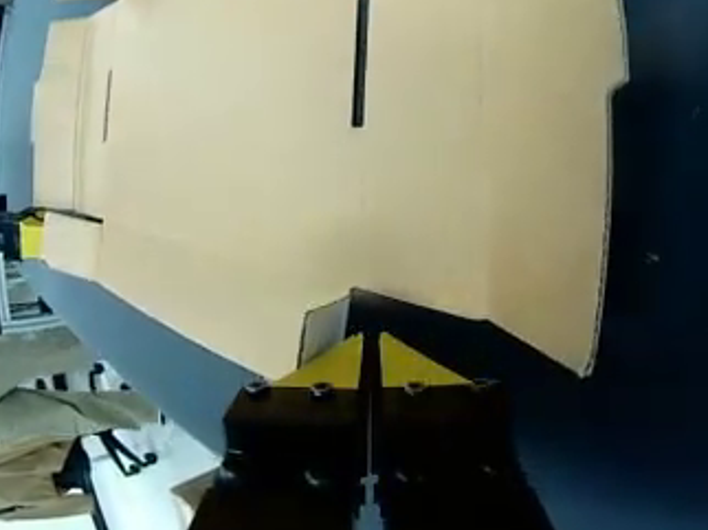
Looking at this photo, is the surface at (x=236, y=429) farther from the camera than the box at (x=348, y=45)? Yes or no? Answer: No.
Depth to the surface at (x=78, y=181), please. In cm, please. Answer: About 27.9 centimetres.
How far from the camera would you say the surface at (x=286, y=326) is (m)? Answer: About 0.158 metres.
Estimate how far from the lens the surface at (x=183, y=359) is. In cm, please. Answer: About 21.1 centimetres.
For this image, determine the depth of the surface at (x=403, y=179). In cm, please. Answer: About 12.2 centimetres.
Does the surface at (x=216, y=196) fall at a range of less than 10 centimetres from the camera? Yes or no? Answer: No.
